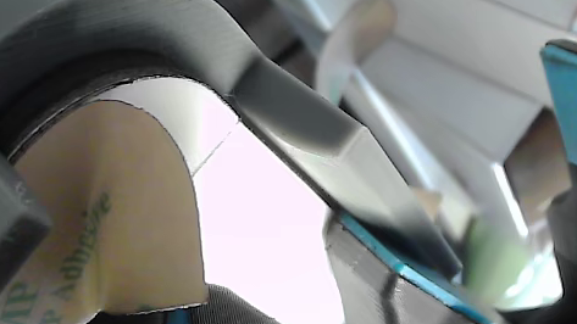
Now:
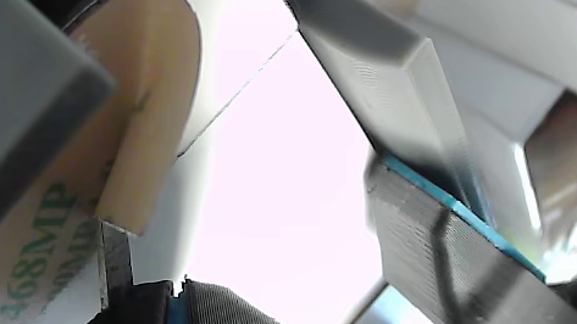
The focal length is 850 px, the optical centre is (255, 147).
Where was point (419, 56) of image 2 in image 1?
[355, 144]
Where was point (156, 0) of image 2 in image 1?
[95, 120]
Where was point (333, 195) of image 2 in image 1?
[292, 254]
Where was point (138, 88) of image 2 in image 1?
[86, 195]
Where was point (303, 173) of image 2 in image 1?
[259, 240]
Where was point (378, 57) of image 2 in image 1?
[317, 146]
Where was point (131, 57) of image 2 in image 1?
[76, 171]
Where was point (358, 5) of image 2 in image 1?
[298, 93]
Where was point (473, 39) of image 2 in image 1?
[452, 59]
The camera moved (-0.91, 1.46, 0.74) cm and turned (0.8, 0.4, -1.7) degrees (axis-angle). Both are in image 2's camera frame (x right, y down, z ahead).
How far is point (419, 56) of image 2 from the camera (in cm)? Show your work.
In image 1: (355, 144)
Lens distortion: small
Corrected for the turn = (355, 144) rotated by (-0.8, -0.4, 1.7) degrees = (349, 159)
Shift in y = 159 - 56 = 103 px
Pixels from centre = 159 - 147 = 12 px
Depth = (focal length * move down - pixels from centre * move ahead) / shift = (850 * 1.46 - 12 * 0.74) / 103 = (1241 - 8.88) / 103 = 1232.12 / 103 = 12.0 cm
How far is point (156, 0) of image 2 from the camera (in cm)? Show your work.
In image 1: (95, 120)
Lens distortion: small
Corrected for the turn = (95, 120) rotated by (-0.8, -0.4, 1.7) degrees = (90, 127)
Shift in y = 127 - 0 = 127 px
Pixels from centre = 127 - 147 = -20 px
Depth = (focal length * move down - pixels from centre * move ahead) / shift = (850 * 1.46 - (-20) * 0.74) / 127 = (1241 - (-14.8)) / 127 = 1255.8 / 127 = 9.9 cm
